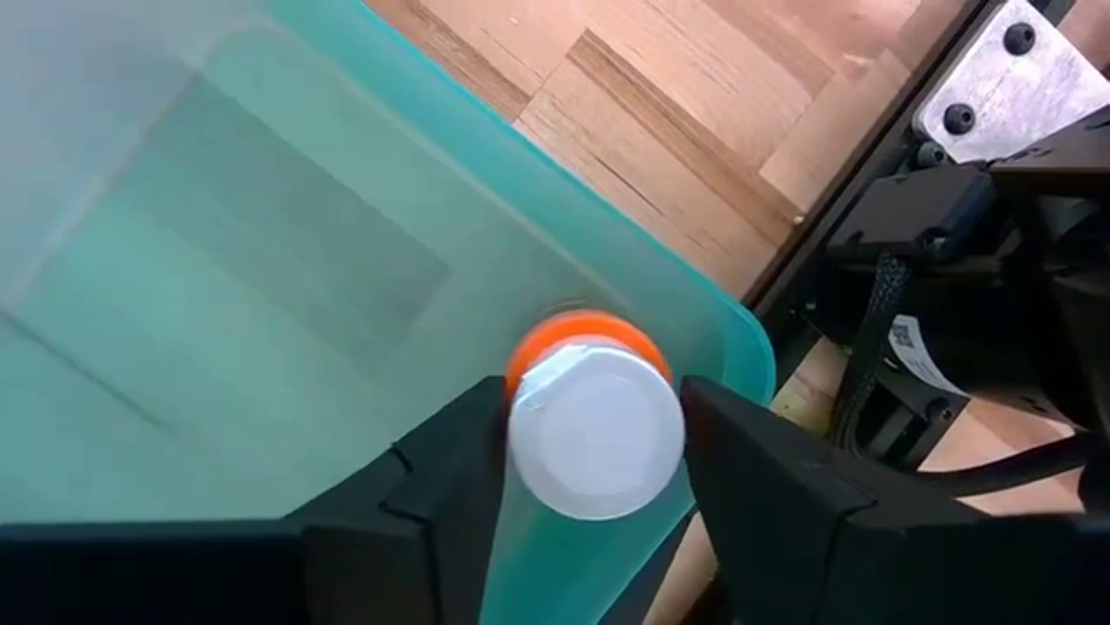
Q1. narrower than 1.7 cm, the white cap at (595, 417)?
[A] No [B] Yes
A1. [A] No

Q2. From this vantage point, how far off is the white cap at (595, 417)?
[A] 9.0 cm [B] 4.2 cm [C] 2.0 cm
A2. [A] 9.0 cm

